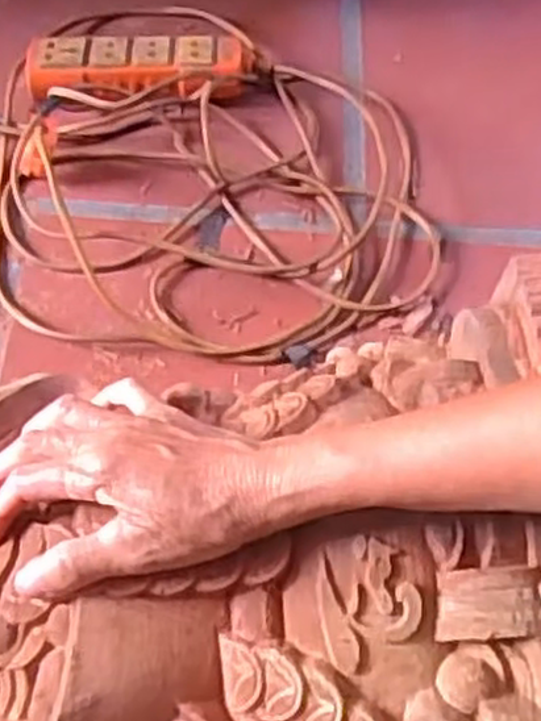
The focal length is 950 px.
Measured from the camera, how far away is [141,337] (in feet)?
2.377

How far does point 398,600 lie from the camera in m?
0.449

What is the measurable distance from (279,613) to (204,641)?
0.038 metres

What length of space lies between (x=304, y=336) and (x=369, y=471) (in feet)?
1.093

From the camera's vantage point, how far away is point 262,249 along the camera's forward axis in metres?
0.792

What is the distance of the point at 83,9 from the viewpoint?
903 millimetres

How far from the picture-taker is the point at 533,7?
97.8cm

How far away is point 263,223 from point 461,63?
0.919 ft

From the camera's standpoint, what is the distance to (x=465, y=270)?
806mm

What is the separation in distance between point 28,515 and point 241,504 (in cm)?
11.7

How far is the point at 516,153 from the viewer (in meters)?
0.884

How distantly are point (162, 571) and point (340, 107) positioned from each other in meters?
0.550

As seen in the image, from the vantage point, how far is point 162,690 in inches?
17.66

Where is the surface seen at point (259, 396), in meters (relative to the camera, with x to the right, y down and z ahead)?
(-0.007, 0.019, 0.530)

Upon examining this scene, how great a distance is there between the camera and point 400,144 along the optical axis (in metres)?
0.861

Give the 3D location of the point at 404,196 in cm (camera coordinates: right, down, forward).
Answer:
(11.7, -14.6, 83.3)

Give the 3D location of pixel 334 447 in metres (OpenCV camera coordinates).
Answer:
(0.028, 0.039, 0.429)

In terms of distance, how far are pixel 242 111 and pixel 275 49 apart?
97mm
